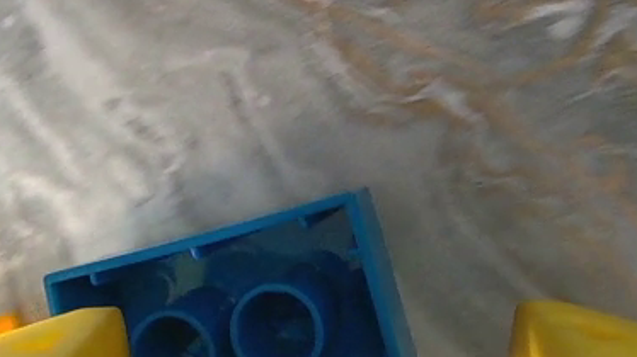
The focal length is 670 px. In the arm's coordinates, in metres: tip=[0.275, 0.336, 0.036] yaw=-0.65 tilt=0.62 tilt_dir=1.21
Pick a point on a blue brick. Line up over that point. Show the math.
Blue brick: at (235, 332)
Spot straight below the gripper: (324, 333)
Offset right in the image ≈ -0.012 m
Offset up in the image ≈ 0.001 m
Image right, in the arm's axes = (cos(yaw), sin(yaw)) = (cos(-0.65), sin(-0.65)) = (0.796, -0.605)
Image up, in the arm's axes = (-sin(yaw), cos(yaw)) = (0.605, 0.796)
Move = offset right * image right + offset up * image up = -0.012 * (0.796, -0.605) + 0.001 * (0.605, 0.796) = (-0.009, 0.008) m
Goal = tip + move = (0.275, 0.336) + (-0.009, 0.008) = (0.266, 0.344) m
Distance to move = sqrt((-0.009)^2 + 0.008^2) = 0.012 m
Already lined up (within 0.02 m)? 0.012 < 0.02, so yes
